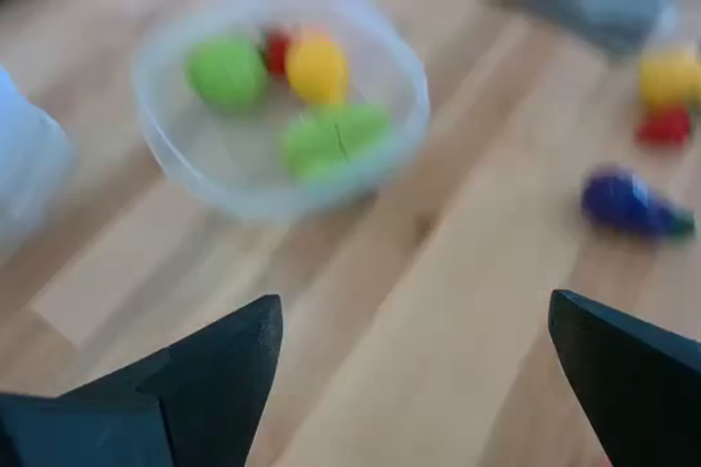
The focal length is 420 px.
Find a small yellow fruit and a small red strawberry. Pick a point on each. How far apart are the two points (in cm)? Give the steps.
Small yellow fruit: pixel (317, 64), depth ≈ 26.1 cm
Small red strawberry: pixel (664, 131), depth ≈ 30.5 cm
Difference across the image ≈ 24.9 cm
Depth difference = 30.5 - 26.1 = 4.4 cm
Distance = sqrt(difference across the image^2 + depth difference^2) = sqrt(24.9^2 + 4.4^2) = 25.3 cm
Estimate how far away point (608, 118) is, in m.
0.33
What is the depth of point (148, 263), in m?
0.26
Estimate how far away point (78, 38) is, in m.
0.34
